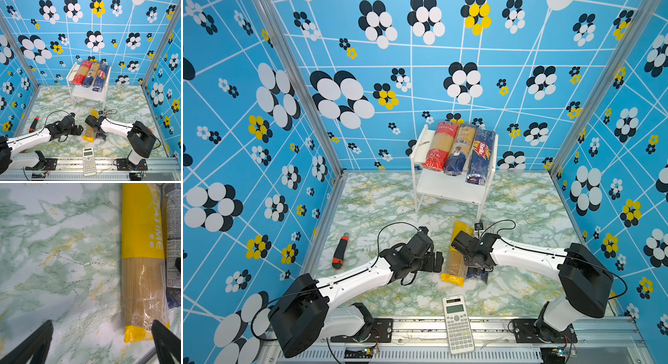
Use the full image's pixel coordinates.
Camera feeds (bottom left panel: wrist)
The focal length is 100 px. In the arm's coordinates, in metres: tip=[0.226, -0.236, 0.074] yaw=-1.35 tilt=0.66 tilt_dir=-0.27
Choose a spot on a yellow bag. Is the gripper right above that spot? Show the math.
Yellow bag: pixel (141, 230)
Going straight down, the gripper lands at: (86, 307)
Error right in the image: about 0.081 m
Error up in the image: about 0.112 m
Image right, in the arm's axes = (cos(yaw), sin(yaw)) = (cos(-1.35), sin(-1.35)) = (0.219, -0.976)
Image up, in the arm's axes = (-sin(yaw), cos(yaw)) = (0.976, 0.219)
Move = error right * image right + error up * image up = 0.081 * (0.219, -0.976) + 0.112 * (0.976, 0.219) = (0.127, -0.055) m
Target = tip + move = (0.226, -0.236) + (0.127, -0.055) = (0.353, -0.291) m
Distance to move = sqrt(0.127^2 + (-0.055)^2) = 0.138 m
Lined up (within 0.02 m)? 0.138 >= 0.02, so no
